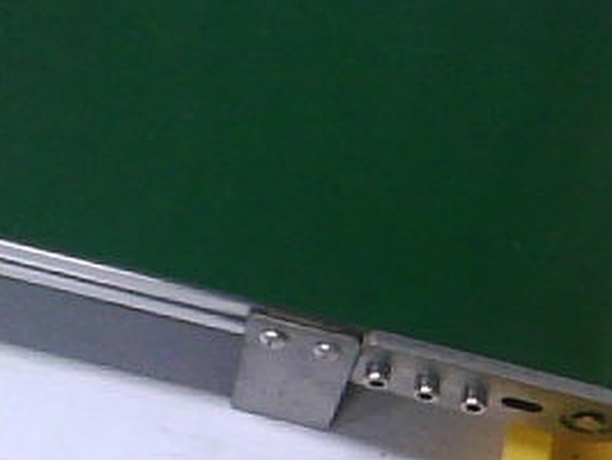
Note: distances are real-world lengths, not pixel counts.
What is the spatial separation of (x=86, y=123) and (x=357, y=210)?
0.086 meters

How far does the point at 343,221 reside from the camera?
336mm

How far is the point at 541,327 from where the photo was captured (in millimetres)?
325

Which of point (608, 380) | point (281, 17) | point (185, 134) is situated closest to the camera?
point (608, 380)

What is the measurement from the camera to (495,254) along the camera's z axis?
1.104 ft

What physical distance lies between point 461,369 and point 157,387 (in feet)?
0.366

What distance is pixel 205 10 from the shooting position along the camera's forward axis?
36.9cm

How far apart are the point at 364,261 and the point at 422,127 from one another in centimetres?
5.3

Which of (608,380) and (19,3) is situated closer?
(608,380)

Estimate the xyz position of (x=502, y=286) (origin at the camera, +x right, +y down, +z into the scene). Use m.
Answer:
(0.057, 0.017, 0.331)

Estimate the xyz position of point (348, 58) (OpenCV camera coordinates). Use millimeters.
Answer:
(14, -55, 367)

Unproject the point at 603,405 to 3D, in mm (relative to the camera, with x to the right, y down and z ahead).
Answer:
(83, 49, 315)

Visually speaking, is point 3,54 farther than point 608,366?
Yes

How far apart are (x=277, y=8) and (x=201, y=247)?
0.094m

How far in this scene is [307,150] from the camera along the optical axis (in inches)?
13.67

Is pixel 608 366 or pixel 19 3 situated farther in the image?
pixel 19 3

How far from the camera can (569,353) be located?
0.322 meters

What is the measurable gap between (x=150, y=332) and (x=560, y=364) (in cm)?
14.1

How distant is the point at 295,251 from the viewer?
0.328 metres

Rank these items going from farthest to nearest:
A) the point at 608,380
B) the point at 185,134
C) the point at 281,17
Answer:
the point at 281,17, the point at 185,134, the point at 608,380

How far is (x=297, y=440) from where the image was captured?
373mm

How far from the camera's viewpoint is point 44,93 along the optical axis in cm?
34.5

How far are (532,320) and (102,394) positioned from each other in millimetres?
143
